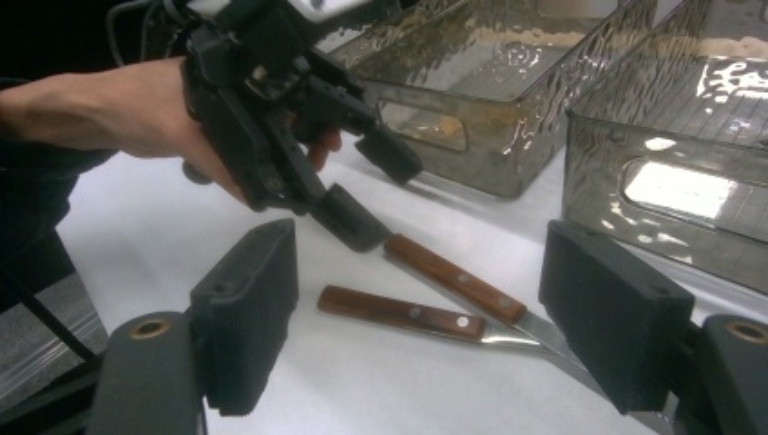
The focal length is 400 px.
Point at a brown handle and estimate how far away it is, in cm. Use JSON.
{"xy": [348, 303], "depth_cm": 23.0}
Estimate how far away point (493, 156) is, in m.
0.26
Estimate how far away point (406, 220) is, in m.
0.29
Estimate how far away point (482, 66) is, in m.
0.45
